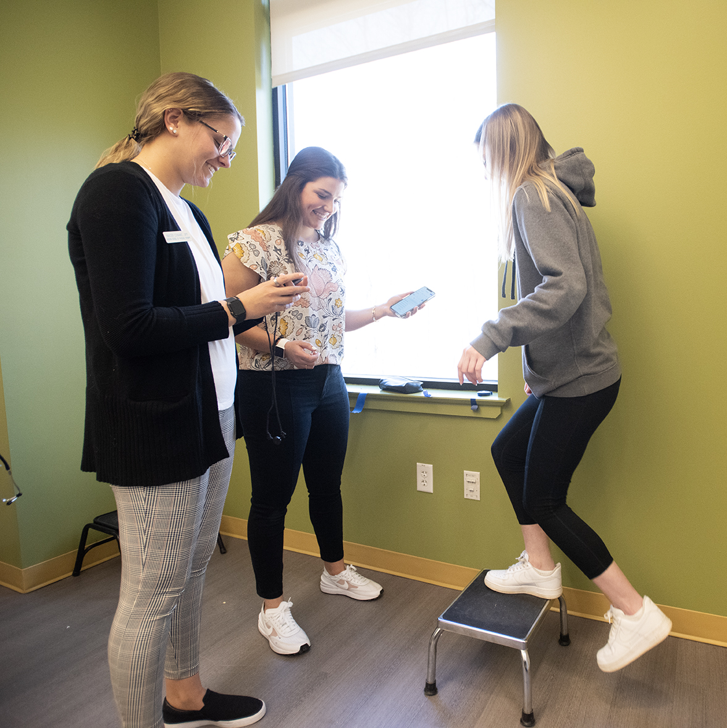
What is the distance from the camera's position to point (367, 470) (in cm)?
235

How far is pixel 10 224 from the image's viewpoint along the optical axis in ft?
7.13

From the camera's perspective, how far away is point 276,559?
1.78 m

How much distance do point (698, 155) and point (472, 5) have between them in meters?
0.98

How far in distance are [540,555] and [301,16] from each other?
91.8 inches

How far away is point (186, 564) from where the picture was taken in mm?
1102

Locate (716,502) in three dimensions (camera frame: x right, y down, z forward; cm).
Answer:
(108, 43, 174)

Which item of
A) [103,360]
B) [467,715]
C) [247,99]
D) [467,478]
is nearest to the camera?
[103,360]

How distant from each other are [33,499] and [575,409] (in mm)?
2093

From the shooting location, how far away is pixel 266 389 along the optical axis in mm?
1714

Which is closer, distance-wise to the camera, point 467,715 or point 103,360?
point 103,360

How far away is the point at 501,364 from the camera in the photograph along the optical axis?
2.03 meters

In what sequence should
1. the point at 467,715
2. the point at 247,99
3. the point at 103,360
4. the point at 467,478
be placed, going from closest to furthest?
1. the point at 103,360
2. the point at 467,715
3. the point at 467,478
4. the point at 247,99

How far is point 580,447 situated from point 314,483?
2.99ft

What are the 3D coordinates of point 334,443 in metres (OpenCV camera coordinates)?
(-0.10, 0.27, 1.93)

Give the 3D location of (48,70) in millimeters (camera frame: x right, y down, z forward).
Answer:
(-1263, -1179, 2273)

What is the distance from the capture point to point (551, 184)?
1.46 meters

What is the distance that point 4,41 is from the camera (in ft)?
6.95

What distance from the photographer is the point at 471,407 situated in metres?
2.07

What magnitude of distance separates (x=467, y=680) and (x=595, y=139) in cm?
170

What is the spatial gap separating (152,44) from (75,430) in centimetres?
186

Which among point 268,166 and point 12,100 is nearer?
point 12,100

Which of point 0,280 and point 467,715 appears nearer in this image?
point 467,715
